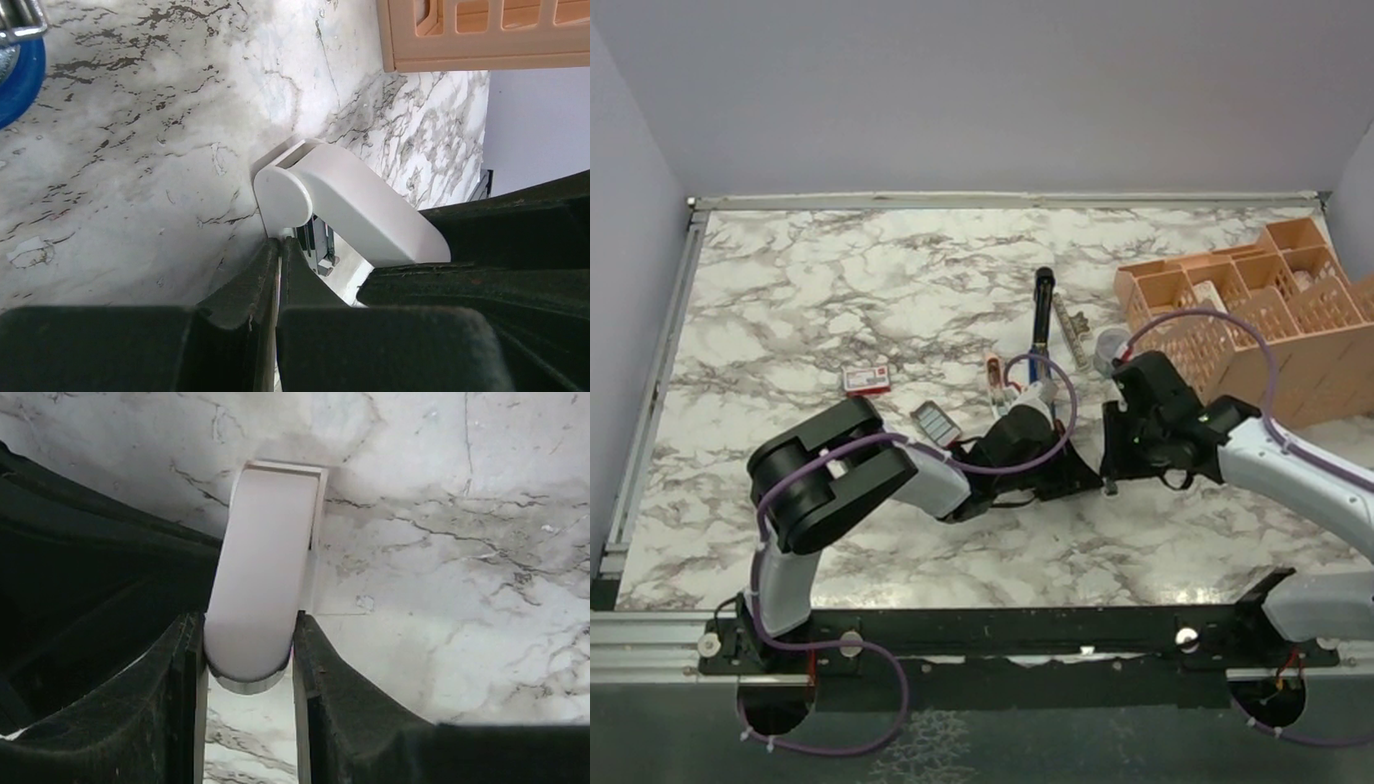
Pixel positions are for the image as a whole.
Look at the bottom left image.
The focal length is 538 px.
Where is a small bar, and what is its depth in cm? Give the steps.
Pixel: (268, 554)
Endpoints: (217, 565), (303, 585)
Apparent size = √((303 - 217)² + (585 - 565)²) = 88 px
Physical size ≈ 2.3 cm
Distance from the camera = focal length · physical size / apparent size = 538 · 2.3 / 88 = 14.1 cm
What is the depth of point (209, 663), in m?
0.128
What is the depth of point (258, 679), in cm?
12.6
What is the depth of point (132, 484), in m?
0.188
